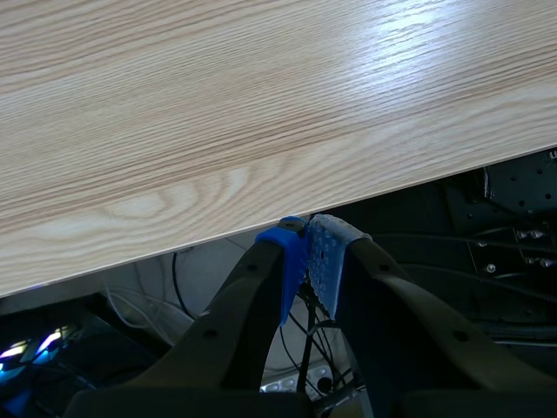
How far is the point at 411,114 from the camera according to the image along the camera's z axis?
190mm

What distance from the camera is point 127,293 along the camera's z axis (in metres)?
0.95

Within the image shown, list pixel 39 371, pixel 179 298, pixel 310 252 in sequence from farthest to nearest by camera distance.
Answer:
pixel 179 298
pixel 39 371
pixel 310 252

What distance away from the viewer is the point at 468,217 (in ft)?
1.31

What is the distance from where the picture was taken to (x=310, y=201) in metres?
0.19

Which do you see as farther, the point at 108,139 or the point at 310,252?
the point at 108,139

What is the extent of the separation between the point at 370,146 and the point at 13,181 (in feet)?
0.71

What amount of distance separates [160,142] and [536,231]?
0.39 m

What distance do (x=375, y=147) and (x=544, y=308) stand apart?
0.34 meters

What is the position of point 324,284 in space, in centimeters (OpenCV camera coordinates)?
(1.5, 2.3, 11.7)

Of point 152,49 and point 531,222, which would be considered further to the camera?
point 531,222

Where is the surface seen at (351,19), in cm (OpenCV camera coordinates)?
(4.1, -11.4, 19.7)

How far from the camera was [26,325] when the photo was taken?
2.533 feet

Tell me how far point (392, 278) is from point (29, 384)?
3.123 ft

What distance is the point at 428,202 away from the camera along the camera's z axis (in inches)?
16.22

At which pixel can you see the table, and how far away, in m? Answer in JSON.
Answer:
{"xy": [262, 114], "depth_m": 0.198}

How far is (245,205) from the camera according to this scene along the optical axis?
19.5 centimetres

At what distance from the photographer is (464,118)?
0.19m
